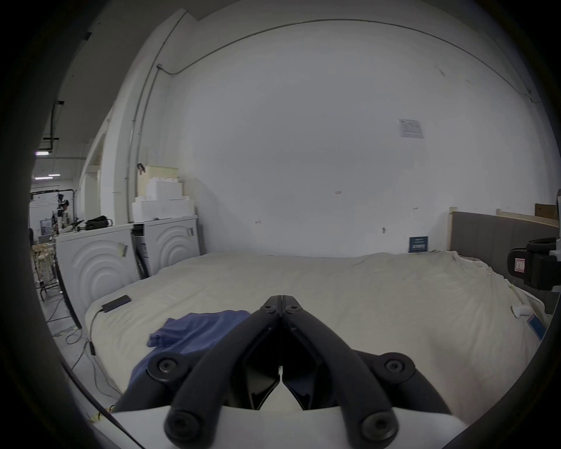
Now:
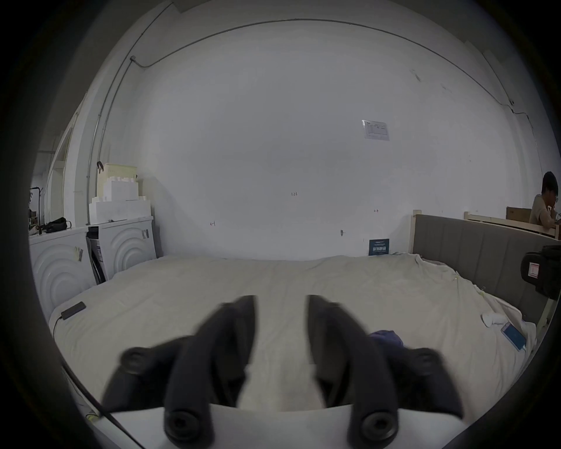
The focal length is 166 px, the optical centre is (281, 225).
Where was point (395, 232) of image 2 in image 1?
[433, 229]
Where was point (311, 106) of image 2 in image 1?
[348, 107]
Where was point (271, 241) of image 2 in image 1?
[316, 238]
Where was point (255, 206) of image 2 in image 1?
[300, 204]
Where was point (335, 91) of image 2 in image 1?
[368, 92]
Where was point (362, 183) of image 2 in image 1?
[401, 181]
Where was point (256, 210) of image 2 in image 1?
[301, 208]
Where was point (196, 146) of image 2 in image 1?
[238, 148]
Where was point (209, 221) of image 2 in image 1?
[255, 220]
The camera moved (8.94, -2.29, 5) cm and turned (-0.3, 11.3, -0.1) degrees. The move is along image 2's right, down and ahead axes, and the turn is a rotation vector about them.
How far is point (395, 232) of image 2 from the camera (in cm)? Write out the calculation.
In image 1: (433, 229)
Lens distortion: too large to triangulate
Depth: about 109.3 cm
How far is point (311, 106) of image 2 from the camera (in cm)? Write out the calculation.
In image 1: (348, 107)
Lens distortion: too large to triangulate
Depth: about 104.8 cm
